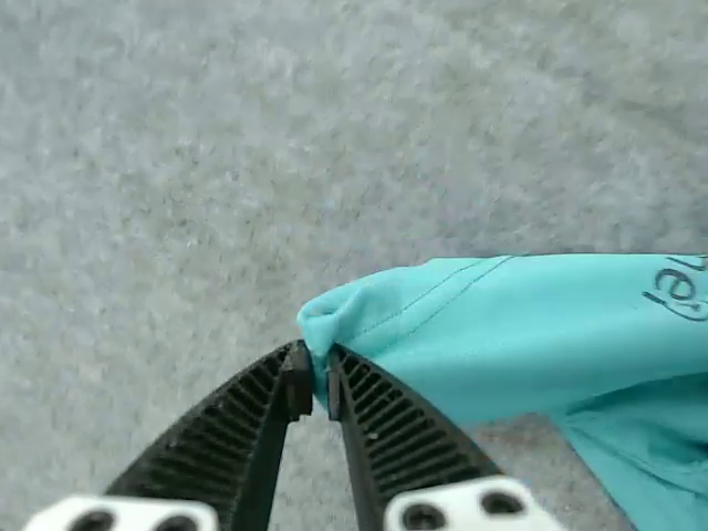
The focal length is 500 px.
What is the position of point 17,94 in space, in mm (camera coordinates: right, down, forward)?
(-153, -78, 238)

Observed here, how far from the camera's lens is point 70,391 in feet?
0.761

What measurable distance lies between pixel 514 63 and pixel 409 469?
170 mm

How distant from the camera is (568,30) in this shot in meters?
0.196

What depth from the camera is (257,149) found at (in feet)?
0.714

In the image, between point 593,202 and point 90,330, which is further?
point 90,330

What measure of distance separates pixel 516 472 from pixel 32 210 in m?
0.241

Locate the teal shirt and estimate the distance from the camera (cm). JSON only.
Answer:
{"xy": [499, 322], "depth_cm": 14.7}

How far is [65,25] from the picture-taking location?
234mm

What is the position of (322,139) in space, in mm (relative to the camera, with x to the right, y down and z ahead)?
(-8, -50, 213)

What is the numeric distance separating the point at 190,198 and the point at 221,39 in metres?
0.071

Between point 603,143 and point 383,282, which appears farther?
point 603,143

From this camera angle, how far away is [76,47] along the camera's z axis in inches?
9.17

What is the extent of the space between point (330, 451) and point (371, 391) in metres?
0.114

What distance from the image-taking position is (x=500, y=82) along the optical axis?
20.0 centimetres

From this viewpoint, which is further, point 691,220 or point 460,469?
point 691,220

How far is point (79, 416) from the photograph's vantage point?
23.1 cm

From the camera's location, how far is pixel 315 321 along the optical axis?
145 mm
